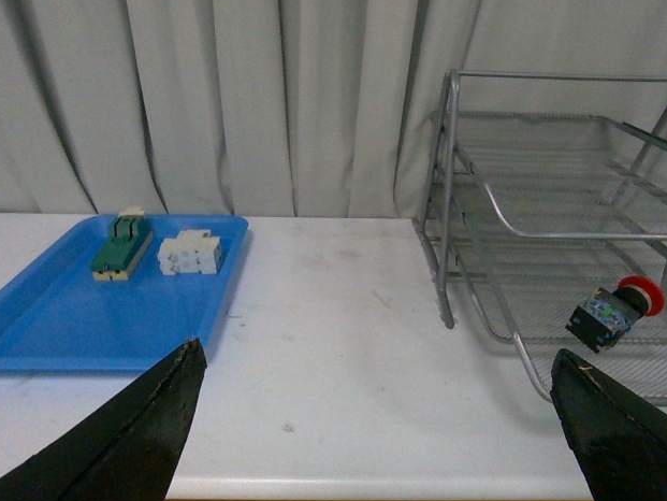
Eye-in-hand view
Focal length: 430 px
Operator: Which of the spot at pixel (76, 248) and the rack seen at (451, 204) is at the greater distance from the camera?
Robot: The spot at pixel (76, 248)
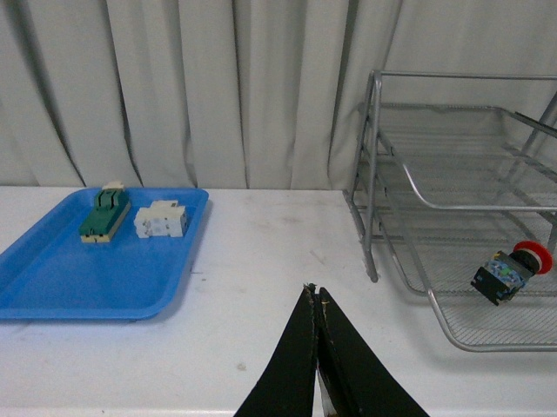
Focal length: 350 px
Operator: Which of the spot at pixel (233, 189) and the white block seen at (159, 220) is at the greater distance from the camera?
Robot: The spot at pixel (233, 189)
